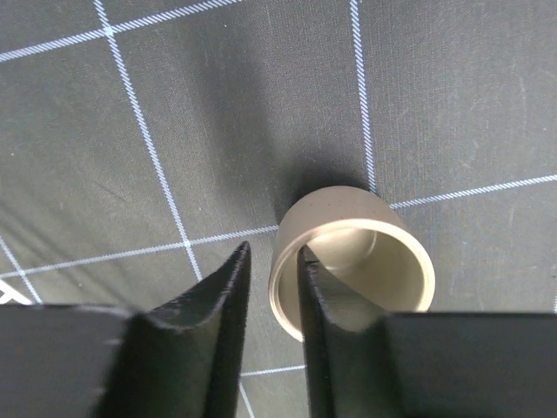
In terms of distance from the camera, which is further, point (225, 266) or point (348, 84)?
point (348, 84)

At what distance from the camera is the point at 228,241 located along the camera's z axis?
0.624ft

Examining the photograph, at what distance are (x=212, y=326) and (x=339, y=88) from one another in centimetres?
12.5

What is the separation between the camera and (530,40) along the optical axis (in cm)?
14.6

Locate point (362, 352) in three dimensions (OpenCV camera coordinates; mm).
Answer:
(12, 20, 48)

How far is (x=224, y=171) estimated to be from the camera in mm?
173

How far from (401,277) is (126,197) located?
143 millimetres

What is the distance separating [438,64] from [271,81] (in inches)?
2.94

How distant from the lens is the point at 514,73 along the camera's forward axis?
0.15 meters

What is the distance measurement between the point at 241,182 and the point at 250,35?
68 mm

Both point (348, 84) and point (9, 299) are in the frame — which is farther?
point (9, 299)

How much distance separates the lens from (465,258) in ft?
0.63

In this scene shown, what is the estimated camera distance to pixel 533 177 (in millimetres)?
171

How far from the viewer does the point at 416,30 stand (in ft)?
0.47

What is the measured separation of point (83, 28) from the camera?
0.480 feet

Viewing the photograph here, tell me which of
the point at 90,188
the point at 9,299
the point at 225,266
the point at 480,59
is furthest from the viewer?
the point at 9,299

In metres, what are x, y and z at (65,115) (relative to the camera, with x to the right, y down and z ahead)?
(-0.103, -0.045, 0.162)

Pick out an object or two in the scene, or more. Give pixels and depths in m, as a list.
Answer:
- olive cup (352,266): 0.190 m
- table (105,131): 0.165 m
